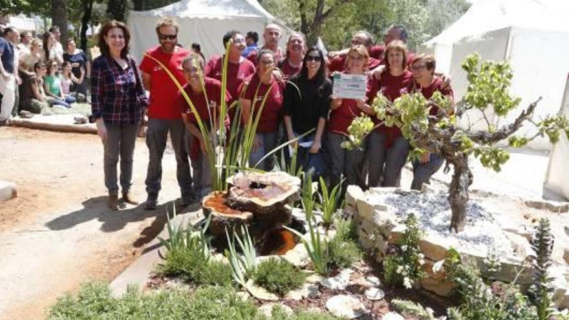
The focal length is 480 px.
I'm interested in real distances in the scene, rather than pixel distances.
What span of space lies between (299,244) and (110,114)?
215 cm

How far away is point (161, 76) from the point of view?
4.45 meters

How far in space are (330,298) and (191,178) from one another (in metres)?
2.31

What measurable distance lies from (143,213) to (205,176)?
0.71 metres

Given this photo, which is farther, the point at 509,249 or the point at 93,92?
the point at 93,92

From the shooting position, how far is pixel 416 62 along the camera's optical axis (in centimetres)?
403

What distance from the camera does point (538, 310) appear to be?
2547 mm

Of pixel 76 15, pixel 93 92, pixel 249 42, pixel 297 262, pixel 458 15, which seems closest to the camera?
pixel 297 262

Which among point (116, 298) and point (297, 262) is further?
point (297, 262)

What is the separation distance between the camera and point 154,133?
4.58 meters

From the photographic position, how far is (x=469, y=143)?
9.59 ft

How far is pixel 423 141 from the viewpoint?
10.5 ft

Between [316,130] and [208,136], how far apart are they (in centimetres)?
106

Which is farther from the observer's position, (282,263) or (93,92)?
(93,92)

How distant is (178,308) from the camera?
272 centimetres

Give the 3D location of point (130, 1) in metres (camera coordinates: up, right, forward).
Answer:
(8.47, -8.25, 25.48)

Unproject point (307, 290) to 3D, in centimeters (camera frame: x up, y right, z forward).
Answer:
(-84, 15, 308)

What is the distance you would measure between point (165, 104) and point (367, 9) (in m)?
17.6

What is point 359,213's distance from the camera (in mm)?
3744

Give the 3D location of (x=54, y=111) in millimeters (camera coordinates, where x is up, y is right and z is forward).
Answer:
(948, -4492, 9312)

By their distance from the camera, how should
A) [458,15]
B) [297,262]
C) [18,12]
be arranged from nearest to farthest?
[297,262] < [18,12] < [458,15]

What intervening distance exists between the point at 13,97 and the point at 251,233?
6.67m

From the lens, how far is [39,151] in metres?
6.91
